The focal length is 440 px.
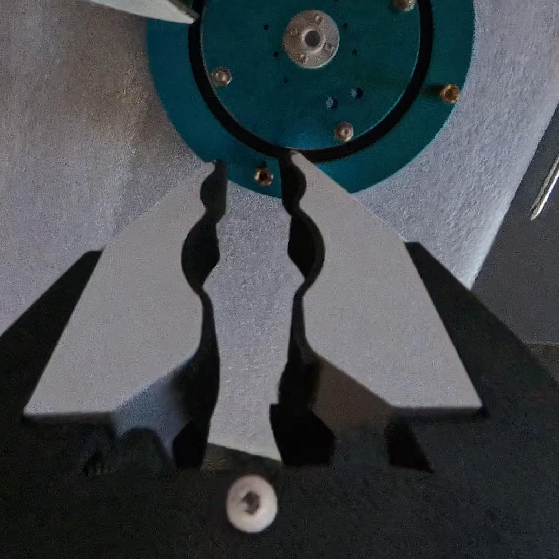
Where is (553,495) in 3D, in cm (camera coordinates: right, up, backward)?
(3.4, -2.5, -6.2)

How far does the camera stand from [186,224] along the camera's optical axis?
0.100 meters

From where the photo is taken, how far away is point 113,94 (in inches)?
6.76

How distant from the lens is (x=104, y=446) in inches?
2.62

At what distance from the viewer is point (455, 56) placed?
0.152 m

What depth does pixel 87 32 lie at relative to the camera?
0.160 meters

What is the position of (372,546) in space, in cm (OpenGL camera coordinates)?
(1.0, -2.7, -5.4)

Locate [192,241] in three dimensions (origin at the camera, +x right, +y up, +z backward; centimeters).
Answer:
(-2.0, 1.0, -9.7)

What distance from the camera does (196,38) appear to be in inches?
5.75

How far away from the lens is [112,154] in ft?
0.597

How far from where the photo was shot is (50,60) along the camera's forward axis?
0.538ft

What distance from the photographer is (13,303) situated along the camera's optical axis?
0.683ft
